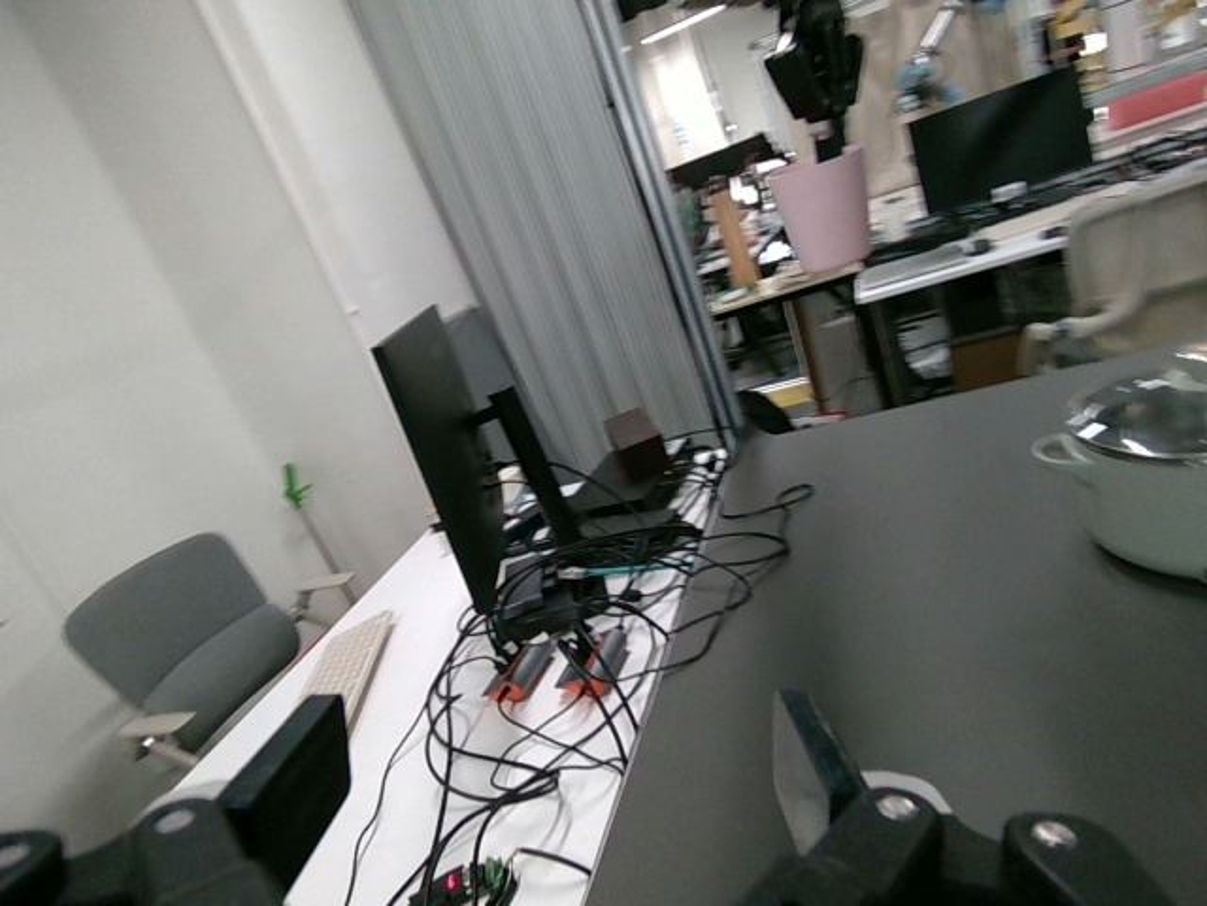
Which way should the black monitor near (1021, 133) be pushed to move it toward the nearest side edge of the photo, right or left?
right
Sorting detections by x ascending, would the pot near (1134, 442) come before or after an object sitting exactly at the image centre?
after
